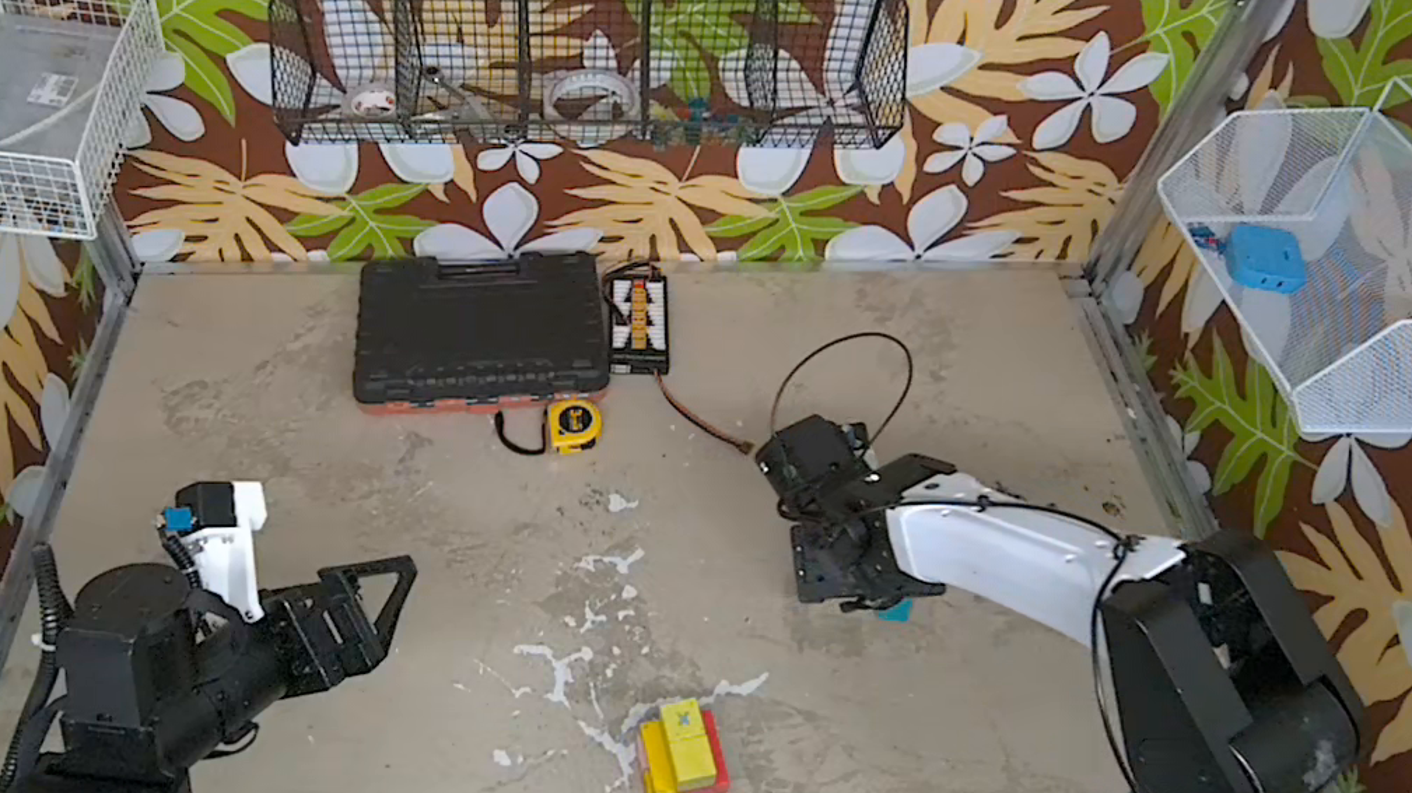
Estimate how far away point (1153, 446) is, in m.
1.111
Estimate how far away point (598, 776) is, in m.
0.860
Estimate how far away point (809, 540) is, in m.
0.871
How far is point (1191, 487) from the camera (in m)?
1.101
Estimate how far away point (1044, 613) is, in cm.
57.0
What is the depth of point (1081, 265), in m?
1.258
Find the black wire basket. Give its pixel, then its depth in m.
(738, 31), 0.982 m
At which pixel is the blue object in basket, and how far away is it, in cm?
(1260, 258), 87.0 cm
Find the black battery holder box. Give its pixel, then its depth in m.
(638, 305), 1.168 m
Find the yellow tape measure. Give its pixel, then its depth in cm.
(575, 423), 105.8 cm
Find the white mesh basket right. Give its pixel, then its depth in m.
(1339, 251), 0.883 m
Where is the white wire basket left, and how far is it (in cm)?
(20, 86), 87.9 cm
